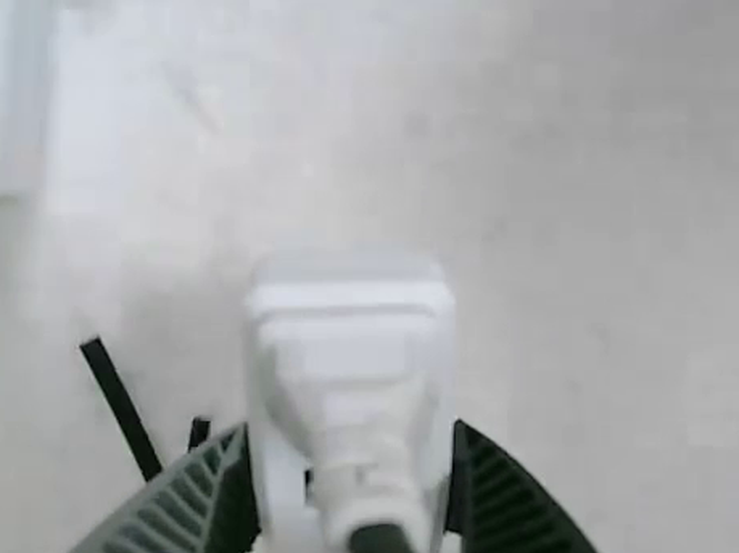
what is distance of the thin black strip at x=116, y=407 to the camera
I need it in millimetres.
Along the camera's viewing axis, the thin black strip at x=116, y=407 is 192 millimetres out.
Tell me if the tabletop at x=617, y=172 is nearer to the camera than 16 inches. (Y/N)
Y.
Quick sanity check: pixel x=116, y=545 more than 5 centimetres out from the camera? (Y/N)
Y.
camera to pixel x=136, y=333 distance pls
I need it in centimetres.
Pixel x=136, y=333 appears at a camera distance of 19.1 centimetres.
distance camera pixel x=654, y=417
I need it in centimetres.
The distance from the camera to pixel x=654, y=417 is 18.3 centimetres.
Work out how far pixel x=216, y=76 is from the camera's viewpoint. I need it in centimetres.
From the viewpoint of this photo, pixel x=216, y=76 is 18.1 centimetres away.
